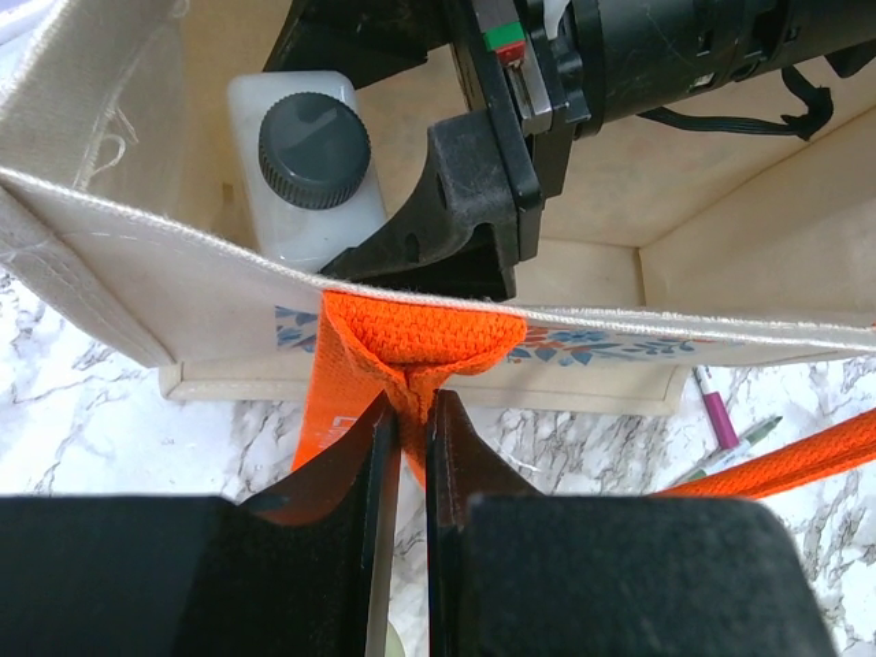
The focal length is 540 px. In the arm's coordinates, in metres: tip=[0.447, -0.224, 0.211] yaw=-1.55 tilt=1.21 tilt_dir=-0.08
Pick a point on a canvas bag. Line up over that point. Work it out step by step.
Canvas bag: at (716, 249)
Spot straight below the gripper: (416, 402)
Error right in the image: about 0.207 m
Error up in the image: about 0.122 m
Image right, in the arm's axes = (cos(yaw), sin(yaw)) = (cos(-1.55), sin(-1.55)) = (0.021, -1.000)
Image up, in the arm's axes = (-sin(yaw), cos(yaw)) = (1.000, 0.021)
Move = error right * image right + error up * image up = 0.207 * (0.021, -1.000) + 0.122 * (1.000, 0.021) = (0.126, -0.204) m
Target = tip + move = (0.447, -0.224) + (0.126, -0.204) = (0.573, -0.428) m
Distance to move = sqrt(0.126^2 + (-0.204)^2) = 0.240 m
Lined up to begin with (within 0.02 m)? 0.240 >= 0.02, so no
